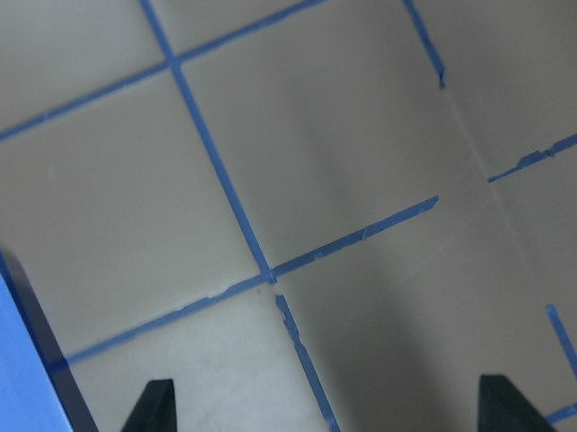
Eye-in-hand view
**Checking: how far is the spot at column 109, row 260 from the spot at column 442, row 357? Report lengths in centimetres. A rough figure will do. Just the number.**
34

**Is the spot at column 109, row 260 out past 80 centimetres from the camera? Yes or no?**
no

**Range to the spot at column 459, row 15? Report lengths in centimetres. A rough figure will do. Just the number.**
50

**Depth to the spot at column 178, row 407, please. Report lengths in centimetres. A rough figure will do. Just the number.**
49

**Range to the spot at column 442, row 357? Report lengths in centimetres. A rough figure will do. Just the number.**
49

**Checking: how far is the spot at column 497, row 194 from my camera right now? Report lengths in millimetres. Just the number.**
492

